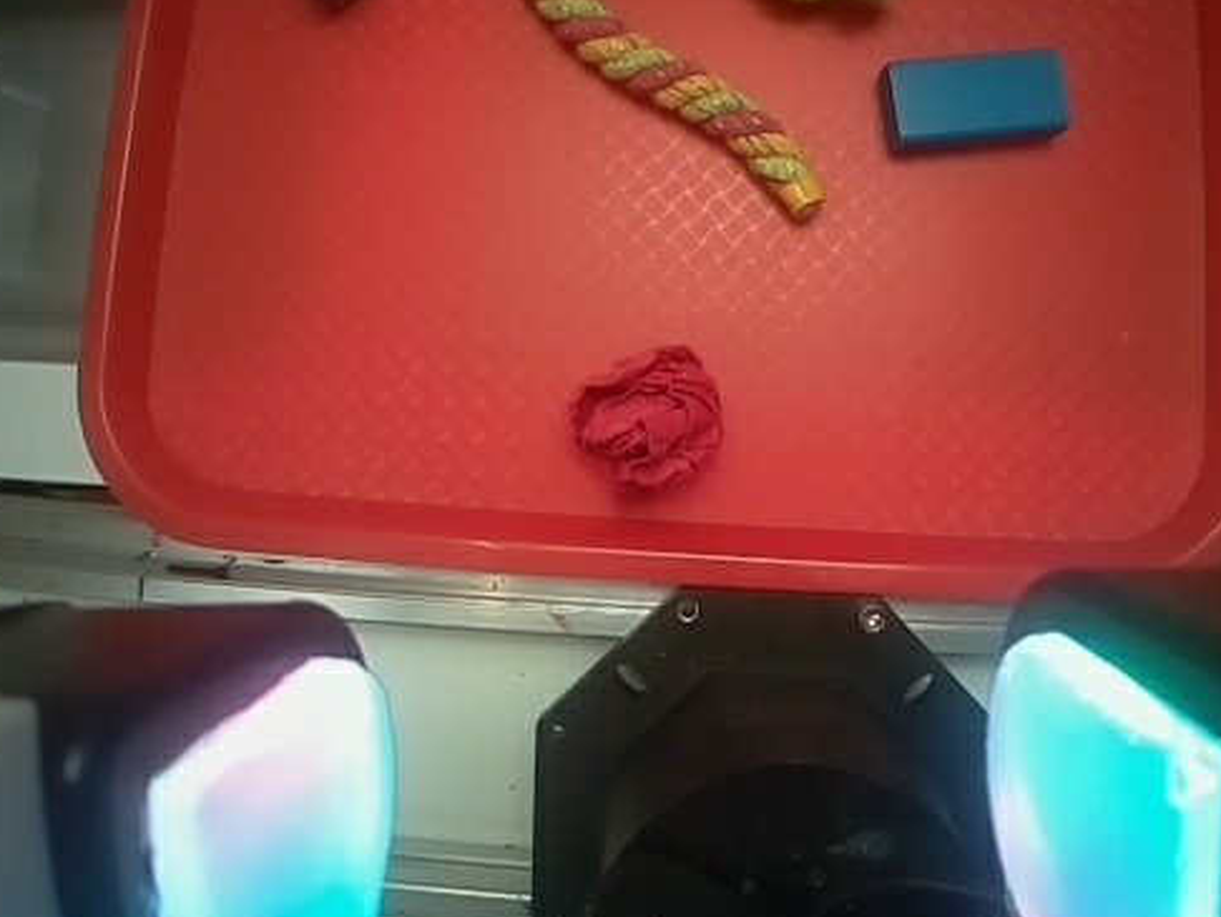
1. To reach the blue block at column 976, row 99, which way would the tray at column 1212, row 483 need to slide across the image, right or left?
Left
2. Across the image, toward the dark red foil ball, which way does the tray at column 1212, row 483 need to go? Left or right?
Left
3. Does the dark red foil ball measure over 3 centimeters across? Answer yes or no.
Yes
